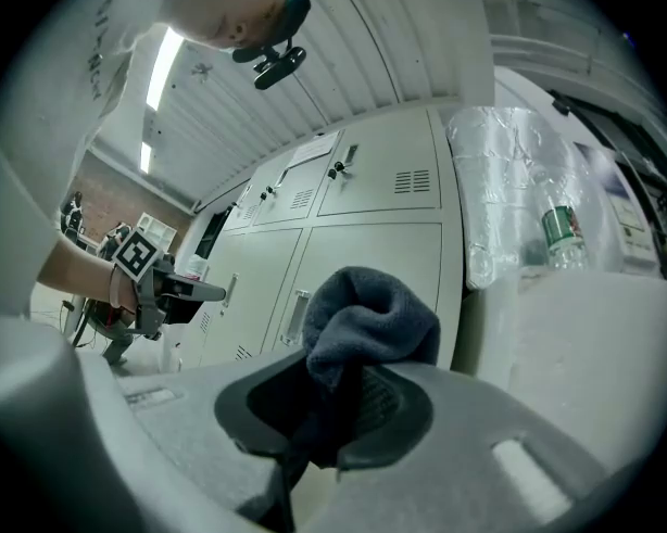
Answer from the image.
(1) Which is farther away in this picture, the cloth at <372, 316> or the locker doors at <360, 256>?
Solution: locker doors
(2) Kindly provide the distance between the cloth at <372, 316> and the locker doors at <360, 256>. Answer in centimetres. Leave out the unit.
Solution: 20.8
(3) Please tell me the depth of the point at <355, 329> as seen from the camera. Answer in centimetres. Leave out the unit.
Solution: 8.3
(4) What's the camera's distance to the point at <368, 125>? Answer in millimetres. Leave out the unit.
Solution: 447
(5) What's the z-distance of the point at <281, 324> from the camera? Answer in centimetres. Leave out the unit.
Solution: 31.1
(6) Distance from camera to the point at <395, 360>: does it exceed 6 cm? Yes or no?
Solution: Yes
